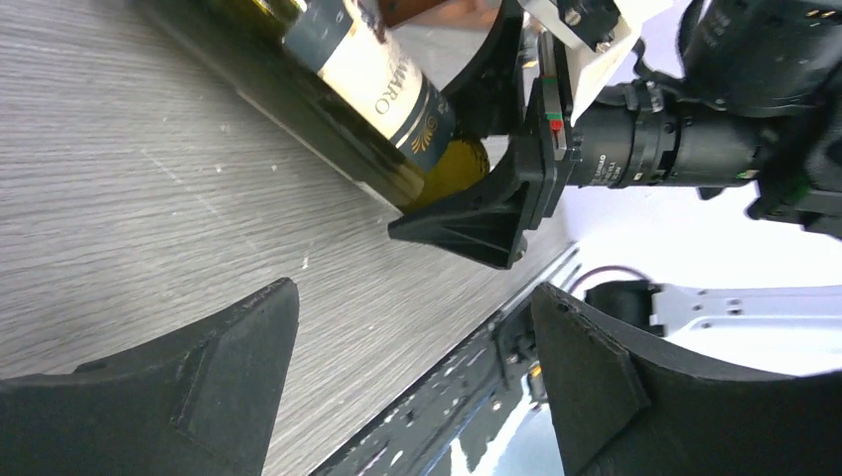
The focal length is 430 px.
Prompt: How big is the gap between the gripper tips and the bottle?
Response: Straight-line range from the fingertips to the bottle: 108 mm.

